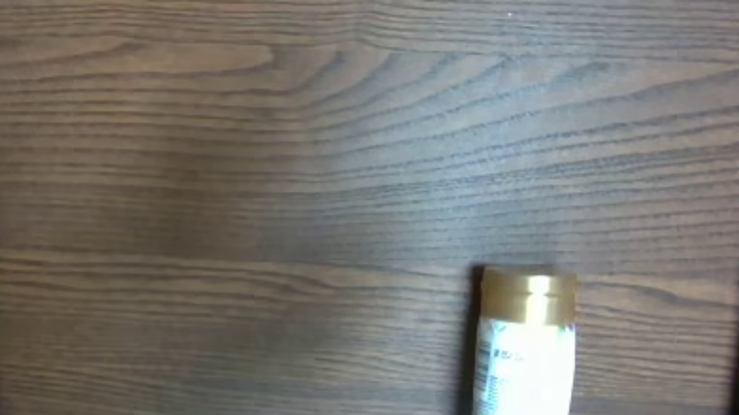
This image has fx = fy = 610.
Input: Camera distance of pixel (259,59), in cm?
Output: Maybe 35.5cm.
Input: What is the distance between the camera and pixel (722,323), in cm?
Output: The camera is 37.1cm from pixel (722,323).
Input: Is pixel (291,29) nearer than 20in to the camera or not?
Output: Yes.
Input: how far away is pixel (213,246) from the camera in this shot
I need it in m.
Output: 0.357m, roughly.
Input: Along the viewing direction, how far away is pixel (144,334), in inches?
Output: It's roughly 14.1in from the lens.
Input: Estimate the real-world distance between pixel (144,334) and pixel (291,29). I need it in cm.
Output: It's about 20.1cm.
